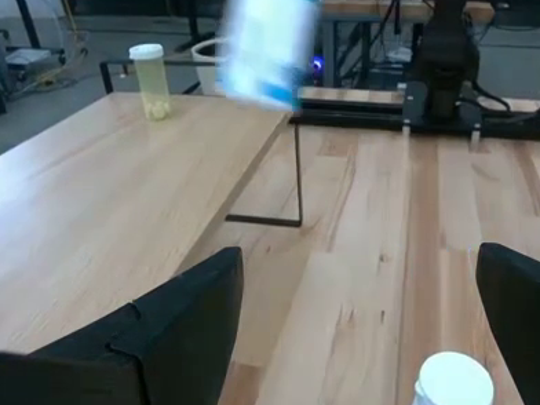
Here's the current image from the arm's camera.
For the fingertips to be even with the bottle @ (453, 385), the arm must advance 90mm.
In the wrist camera image, pointing straight at the bottle @ (453, 385) requires the gripper to move down.
The sideways correction needed to align the end effector with the bottle @ (453, 385) is 62mm to the right.
